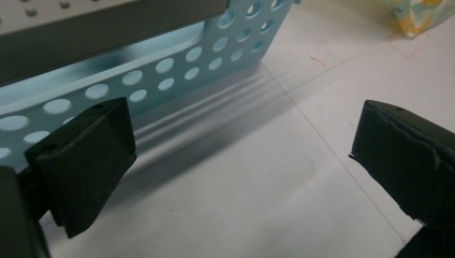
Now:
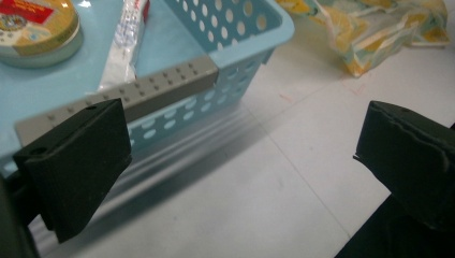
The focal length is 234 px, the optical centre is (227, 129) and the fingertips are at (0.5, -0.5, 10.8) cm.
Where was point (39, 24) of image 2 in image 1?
out of view
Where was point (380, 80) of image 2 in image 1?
[441, 42]
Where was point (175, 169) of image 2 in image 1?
[175, 144]
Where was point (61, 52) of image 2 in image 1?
out of view
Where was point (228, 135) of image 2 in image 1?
[244, 105]
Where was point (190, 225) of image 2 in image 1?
[192, 218]
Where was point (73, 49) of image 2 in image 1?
out of view
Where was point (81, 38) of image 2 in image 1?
out of view
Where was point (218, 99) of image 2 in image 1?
[232, 54]
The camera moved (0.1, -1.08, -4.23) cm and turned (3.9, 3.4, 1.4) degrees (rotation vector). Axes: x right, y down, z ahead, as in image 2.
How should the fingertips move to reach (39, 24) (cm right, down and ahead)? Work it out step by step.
Same point in image 1: out of view, so can't triangulate
Depth ≈ 17.3 cm
Right of the camera ≈ -14.1 cm
Down from the camera ≈ -7.8 cm
Offset = (right, down, depth) − fingertips = (-14.1, -7.8, 17.3) − (0.5, -0.5, 10.8) = (-14.6, -7.3, 6.5) cm
Between the fingers? no
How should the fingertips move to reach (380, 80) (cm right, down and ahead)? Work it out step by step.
Same point in image 1: (441, 42)
Lens distortion: small
Corrected for the turn = (441, 42) rotated by (-3.9, -3.4, -1.4) degrees = (411, 59)
Shift in x = 411 − 380 = 31 px
Pixels from centre = 411 − 227 = 184 px
Depth = (focal length × move right − pixels from centre × move ahead) ÷ shift = (234 × 0.1 − 184 × (-4.23)) ÷ 31 = (23.4 − (-778.32)) ÷ 31 = 801.72 ÷ 31 = 25.9 cm
Right of the camera ≈ 17.2 cm
Down from the camera ≈ -5.5 cm
Offset = (right, down, depth) − fingertips = (17.2, -5.5, 25.9) − (0.5, -0.5, 10.8) = (16.7, -5.0, 15.1) cm
Between the fingers? no
